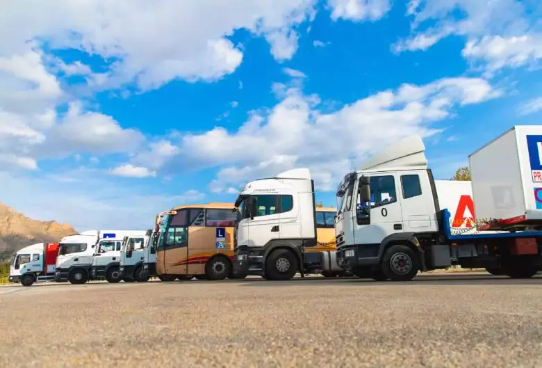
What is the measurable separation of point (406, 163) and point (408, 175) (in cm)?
32

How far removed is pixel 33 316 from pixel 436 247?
26.8 ft

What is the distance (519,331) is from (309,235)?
31.4 feet

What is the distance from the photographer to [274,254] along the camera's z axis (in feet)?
39.3

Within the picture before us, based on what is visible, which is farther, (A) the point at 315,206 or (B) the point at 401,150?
(A) the point at 315,206

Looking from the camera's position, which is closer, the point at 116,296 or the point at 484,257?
the point at 116,296

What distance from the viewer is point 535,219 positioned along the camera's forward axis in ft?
29.9

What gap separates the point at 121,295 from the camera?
735 centimetres

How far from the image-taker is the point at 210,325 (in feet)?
11.0

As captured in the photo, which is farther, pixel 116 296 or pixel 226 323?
pixel 116 296

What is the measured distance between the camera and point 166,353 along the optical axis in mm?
2410

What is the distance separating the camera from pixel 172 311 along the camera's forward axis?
4477 millimetres

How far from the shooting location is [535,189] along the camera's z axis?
357 inches

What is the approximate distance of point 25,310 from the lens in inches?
206

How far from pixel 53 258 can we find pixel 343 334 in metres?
25.7

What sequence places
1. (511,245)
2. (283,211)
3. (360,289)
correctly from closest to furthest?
(360,289) → (511,245) → (283,211)

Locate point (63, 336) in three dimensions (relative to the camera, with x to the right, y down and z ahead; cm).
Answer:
(-155, 114, 307)

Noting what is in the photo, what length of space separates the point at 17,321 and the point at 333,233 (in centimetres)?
1162

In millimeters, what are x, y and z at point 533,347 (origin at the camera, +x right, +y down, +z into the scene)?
(1506, 937, 2354)

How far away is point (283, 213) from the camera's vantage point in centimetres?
1231

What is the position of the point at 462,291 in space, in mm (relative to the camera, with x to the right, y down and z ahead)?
(2827, 1580, 6055)

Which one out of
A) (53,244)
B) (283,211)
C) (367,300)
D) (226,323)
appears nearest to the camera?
(226,323)

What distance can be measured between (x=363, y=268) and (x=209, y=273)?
7134 mm
